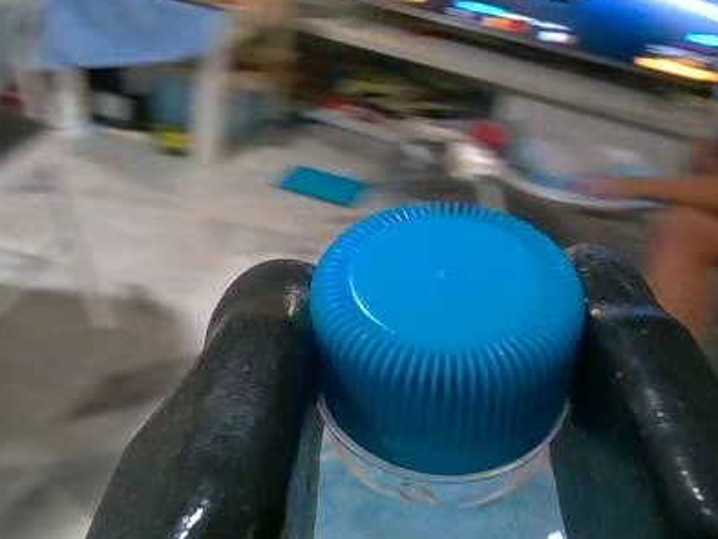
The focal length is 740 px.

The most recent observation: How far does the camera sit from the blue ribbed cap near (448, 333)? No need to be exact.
Close to 73mm.
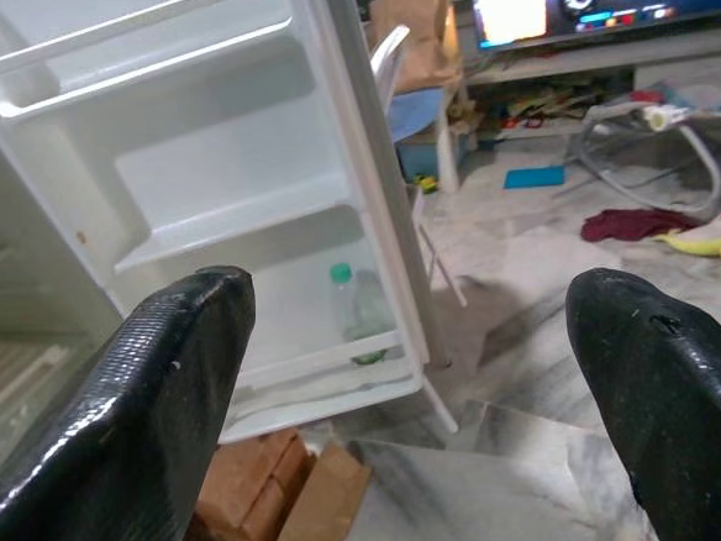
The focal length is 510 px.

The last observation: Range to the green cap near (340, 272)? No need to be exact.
Estimated at 718mm.
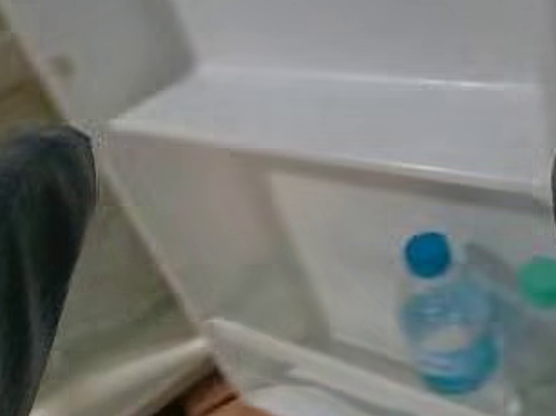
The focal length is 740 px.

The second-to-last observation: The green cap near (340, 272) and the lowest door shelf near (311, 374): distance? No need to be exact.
Close to 187mm.
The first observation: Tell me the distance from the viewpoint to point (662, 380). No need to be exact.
Maybe 67mm.
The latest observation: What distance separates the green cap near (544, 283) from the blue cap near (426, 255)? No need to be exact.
It's about 79mm.
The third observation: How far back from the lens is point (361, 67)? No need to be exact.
Roughly 412mm.
